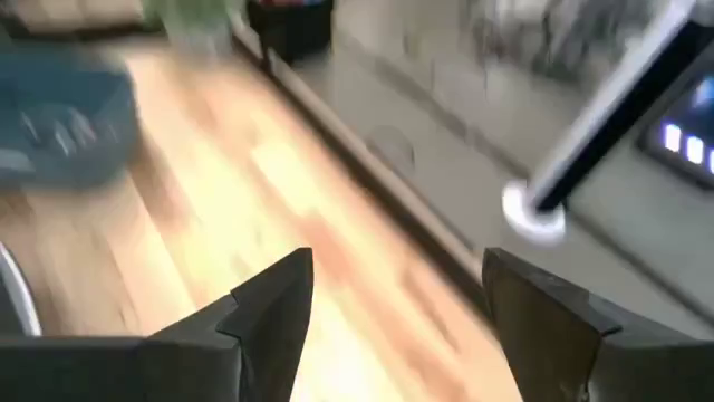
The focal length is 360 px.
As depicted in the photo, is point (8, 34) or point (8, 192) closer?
point (8, 192)

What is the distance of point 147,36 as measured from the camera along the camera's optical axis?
580 mm

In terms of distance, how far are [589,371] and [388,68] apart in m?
2.219

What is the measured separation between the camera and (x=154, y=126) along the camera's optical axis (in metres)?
0.464

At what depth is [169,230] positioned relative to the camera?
37.4cm

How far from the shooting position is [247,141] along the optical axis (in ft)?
1.553

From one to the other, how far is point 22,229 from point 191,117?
22.1 cm

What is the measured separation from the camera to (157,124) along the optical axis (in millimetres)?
467

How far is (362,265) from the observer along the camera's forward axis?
0.384m

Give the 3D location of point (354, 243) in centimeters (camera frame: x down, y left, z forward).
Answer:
(4.6, 0.9, 39.9)

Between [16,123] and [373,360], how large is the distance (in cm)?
49.2

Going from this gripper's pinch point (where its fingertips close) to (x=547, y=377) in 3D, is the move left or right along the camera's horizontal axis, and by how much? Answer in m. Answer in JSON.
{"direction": "right", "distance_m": 0.028}

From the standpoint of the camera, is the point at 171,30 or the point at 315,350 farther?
the point at 171,30

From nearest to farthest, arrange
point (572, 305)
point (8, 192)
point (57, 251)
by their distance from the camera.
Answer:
point (572, 305), point (57, 251), point (8, 192)

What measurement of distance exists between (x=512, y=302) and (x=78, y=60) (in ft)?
1.674

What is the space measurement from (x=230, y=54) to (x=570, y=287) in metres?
0.635

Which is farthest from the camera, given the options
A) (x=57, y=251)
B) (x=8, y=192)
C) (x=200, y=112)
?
(x=200, y=112)

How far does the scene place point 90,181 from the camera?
1.224 ft

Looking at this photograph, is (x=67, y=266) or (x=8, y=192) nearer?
(x=67, y=266)

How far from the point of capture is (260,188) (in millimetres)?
429

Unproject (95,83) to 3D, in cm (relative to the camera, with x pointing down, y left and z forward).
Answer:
(-14.1, 31.5, 42.0)

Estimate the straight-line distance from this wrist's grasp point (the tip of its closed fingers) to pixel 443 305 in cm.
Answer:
28.2

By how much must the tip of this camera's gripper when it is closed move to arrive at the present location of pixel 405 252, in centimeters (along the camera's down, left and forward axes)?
(3.7, -3.8, 29.2)

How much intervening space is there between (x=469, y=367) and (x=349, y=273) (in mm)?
144

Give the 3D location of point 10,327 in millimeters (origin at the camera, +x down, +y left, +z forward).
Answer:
(92, 260, 263)

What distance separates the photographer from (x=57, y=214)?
365 millimetres

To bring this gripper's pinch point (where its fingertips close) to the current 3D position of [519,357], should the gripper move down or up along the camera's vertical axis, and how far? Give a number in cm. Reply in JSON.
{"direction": "down", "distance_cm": 1.8}
